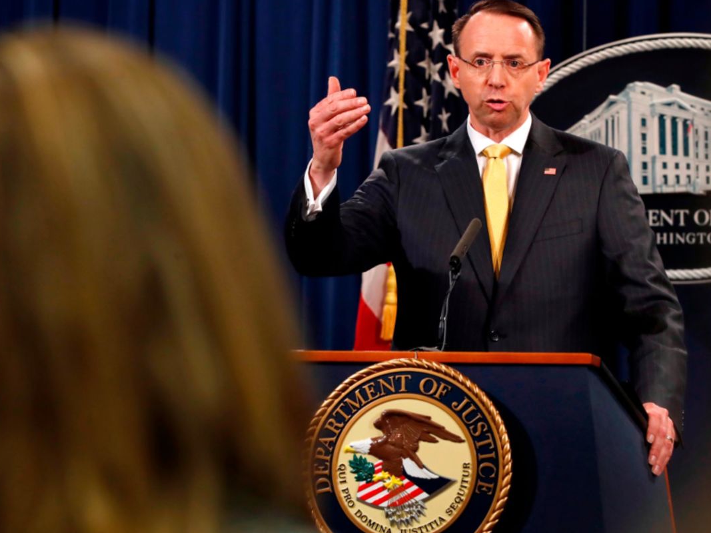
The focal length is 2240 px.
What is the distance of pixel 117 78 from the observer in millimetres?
1278

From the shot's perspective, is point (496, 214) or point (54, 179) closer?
point (54, 179)

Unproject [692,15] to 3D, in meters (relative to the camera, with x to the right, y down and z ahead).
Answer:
(1.43, -1.07, 9.52)

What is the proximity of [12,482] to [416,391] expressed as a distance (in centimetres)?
288

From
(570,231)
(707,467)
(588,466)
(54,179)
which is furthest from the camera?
(707,467)

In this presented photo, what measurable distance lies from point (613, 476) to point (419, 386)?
15.4 inches

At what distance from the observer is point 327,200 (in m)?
5.25

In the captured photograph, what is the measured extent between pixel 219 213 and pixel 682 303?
8.12 m

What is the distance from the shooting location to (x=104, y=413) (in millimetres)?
1188

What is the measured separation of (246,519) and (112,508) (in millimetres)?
104

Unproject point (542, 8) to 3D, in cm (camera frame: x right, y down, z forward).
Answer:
(82, -113, 979)

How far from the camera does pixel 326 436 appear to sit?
4066 millimetres

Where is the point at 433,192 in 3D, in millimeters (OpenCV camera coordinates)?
(202, -193, 5806)

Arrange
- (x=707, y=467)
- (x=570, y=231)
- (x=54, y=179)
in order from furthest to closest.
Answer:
(x=707, y=467), (x=570, y=231), (x=54, y=179)

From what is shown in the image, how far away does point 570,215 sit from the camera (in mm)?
5597

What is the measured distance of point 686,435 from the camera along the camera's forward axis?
9.16m

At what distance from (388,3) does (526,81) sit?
13.3 feet

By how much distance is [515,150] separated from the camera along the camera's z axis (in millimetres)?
6014

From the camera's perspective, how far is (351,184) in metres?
10.2

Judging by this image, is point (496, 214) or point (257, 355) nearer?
point (257, 355)

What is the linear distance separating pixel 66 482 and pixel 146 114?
219 millimetres

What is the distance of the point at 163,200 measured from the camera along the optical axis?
1240 mm

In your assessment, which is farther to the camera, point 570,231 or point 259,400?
point 570,231
